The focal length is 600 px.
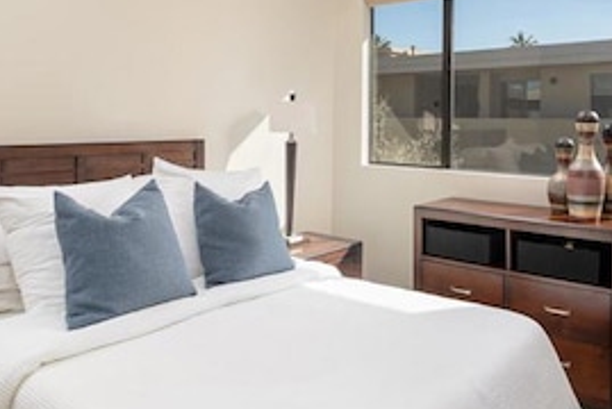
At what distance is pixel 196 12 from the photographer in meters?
3.24

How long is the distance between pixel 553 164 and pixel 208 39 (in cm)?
208

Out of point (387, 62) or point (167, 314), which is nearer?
point (167, 314)

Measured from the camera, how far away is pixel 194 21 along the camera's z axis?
3237 mm

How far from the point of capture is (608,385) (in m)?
2.82

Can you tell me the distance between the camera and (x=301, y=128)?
139 inches

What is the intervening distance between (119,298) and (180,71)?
62.4 inches

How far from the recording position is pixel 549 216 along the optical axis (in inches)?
118

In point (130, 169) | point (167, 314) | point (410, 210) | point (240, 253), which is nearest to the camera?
point (167, 314)

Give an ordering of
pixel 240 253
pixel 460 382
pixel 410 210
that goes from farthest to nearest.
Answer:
pixel 410 210 > pixel 240 253 > pixel 460 382

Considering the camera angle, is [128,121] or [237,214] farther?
[128,121]

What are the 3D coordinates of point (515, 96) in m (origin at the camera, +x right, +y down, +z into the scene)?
(1.25, -0.66, 3.54)

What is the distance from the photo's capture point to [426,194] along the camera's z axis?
386 cm

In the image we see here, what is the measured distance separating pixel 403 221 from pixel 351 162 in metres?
0.56

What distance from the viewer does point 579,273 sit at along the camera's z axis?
2.85 m

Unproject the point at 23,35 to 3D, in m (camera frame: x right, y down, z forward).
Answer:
(-1.23, -0.75, 2.56)

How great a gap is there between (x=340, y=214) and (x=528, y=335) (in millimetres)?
2391

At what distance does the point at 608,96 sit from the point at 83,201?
266 centimetres

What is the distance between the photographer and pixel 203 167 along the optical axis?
3375mm

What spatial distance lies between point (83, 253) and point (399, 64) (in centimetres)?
273

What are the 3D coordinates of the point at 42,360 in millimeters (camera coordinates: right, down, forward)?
(-713, 406, 1714)

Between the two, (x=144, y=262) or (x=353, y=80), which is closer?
(x=144, y=262)

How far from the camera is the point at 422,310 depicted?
2.20 m
